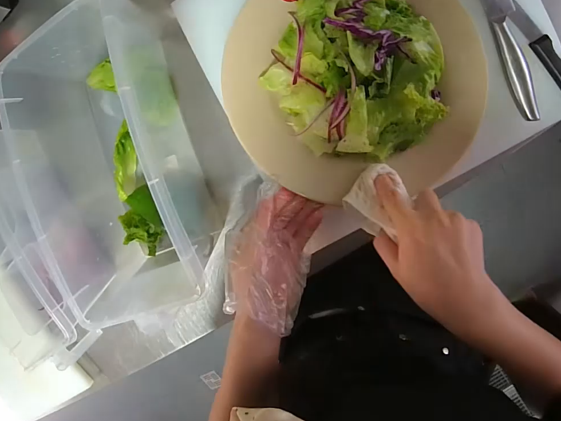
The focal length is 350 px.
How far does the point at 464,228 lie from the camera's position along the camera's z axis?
258 millimetres

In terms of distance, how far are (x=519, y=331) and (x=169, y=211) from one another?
0.962 ft

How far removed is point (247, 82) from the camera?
0.33m

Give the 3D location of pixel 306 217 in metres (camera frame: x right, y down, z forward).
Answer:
(0.026, 0.007, 0.357)

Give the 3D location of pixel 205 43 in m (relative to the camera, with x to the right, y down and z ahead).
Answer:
(-0.082, -0.168, 0.327)

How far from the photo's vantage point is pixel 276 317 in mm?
306

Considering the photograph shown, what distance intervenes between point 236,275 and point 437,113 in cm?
24.6

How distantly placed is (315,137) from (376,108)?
64mm

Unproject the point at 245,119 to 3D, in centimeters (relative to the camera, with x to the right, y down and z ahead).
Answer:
(-3.5, -8.7, 33.2)

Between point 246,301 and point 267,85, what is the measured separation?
199 millimetres

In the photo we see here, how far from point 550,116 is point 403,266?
0.28 metres

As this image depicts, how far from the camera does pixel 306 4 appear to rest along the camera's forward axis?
0.30 meters

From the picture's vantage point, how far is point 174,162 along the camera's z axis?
38.5cm

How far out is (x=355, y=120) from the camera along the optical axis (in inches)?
11.39

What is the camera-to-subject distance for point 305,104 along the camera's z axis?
11.96 inches

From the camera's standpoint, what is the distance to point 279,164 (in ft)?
1.11

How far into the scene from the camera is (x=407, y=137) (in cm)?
31.5

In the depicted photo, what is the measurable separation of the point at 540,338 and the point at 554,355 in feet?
0.09
